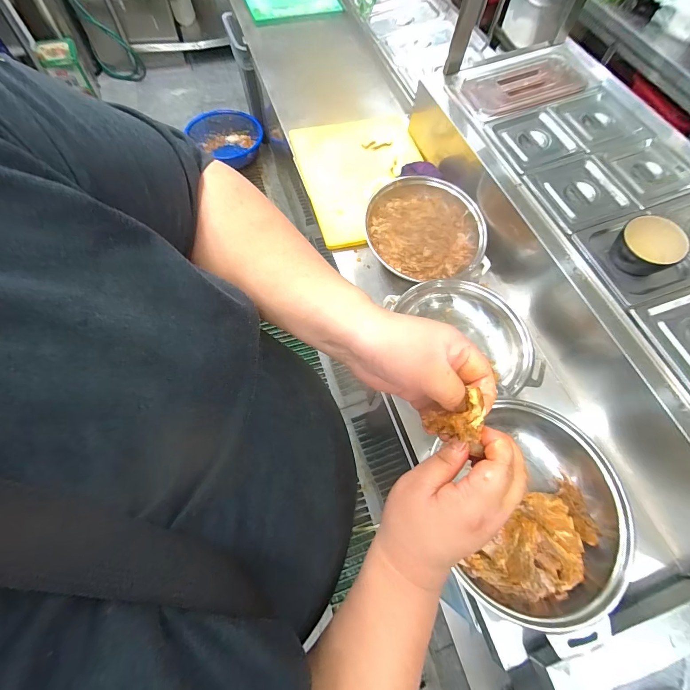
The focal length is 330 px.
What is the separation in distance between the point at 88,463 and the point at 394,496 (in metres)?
0.218

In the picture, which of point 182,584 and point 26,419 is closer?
point 26,419

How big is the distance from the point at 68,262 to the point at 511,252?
899mm

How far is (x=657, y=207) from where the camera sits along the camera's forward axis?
0.689 meters

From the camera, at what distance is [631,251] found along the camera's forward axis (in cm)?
60.5

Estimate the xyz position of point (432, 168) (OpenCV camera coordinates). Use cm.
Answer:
(24.0, -48.3, 90.8)

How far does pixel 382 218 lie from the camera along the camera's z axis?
2.676 ft

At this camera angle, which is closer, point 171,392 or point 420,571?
point 171,392

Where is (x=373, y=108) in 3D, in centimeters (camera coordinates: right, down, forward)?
(9.4, -79.1, 111.0)

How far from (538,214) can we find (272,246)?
67.1 centimetres

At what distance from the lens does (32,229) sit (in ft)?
0.476

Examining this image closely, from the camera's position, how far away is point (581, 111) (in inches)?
33.19

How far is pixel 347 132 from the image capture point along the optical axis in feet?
3.197

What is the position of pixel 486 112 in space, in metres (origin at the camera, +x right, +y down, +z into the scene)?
(0.348, -0.571, 0.814)

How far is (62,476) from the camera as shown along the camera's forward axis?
0.460ft

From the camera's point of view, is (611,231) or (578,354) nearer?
(611,231)

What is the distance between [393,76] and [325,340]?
129.5 cm

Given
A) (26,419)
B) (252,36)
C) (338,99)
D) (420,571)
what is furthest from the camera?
(252,36)

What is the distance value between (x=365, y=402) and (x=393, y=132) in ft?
3.303

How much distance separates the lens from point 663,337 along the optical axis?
57.6cm

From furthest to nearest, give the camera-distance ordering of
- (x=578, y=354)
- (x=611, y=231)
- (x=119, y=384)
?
(x=578, y=354) > (x=611, y=231) > (x=119, y=384)

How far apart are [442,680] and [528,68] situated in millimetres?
1950

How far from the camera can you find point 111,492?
0.155 meters
